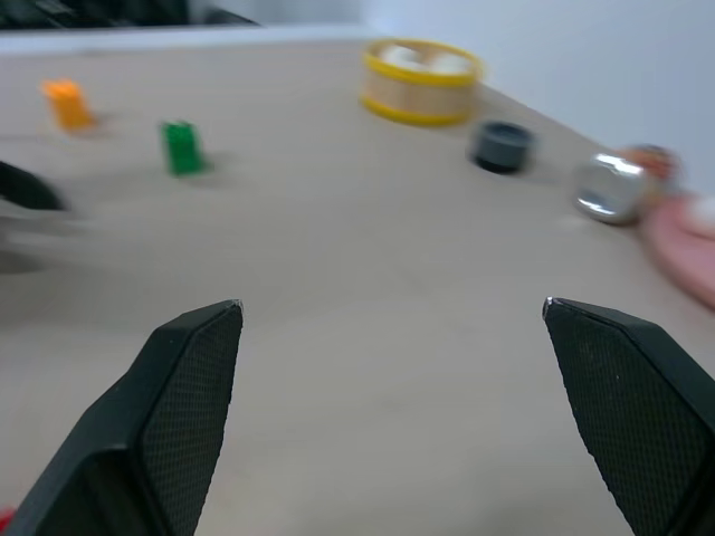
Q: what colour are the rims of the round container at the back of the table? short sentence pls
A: Its rims are yellow.
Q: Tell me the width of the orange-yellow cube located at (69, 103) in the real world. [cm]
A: 3.1
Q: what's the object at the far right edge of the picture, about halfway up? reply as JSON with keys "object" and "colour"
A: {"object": "round plate-like item, partly out of view", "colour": "pink"}
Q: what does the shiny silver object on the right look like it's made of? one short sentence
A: It looks like it's made of metal.
